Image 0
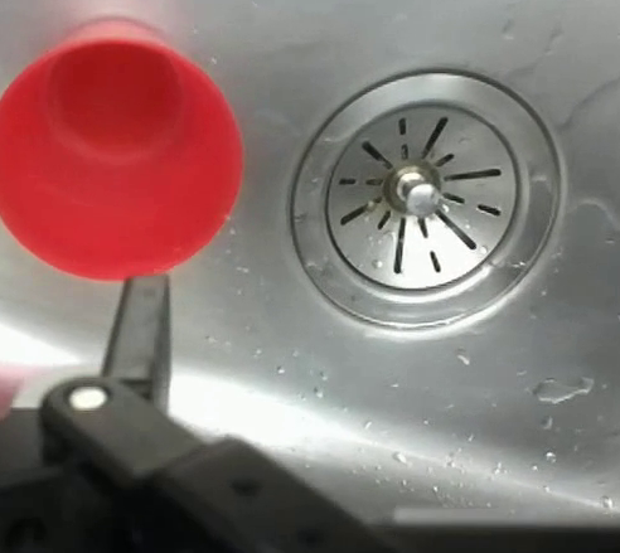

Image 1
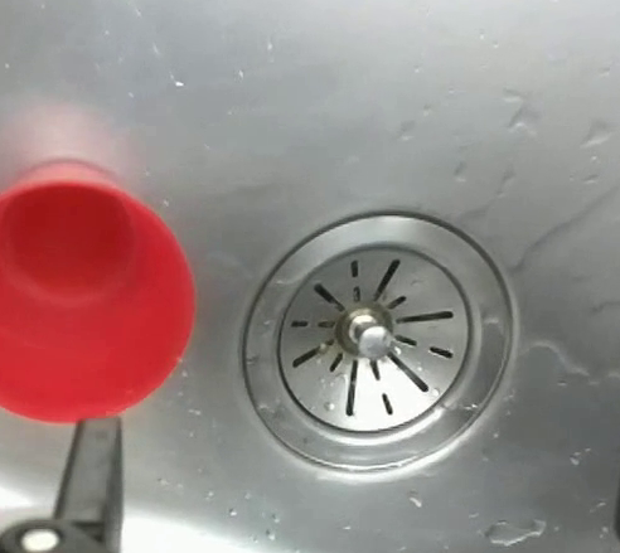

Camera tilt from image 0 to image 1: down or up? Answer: up
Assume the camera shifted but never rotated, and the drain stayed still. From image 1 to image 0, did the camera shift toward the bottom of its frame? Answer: yes
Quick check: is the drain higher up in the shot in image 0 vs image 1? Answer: yes
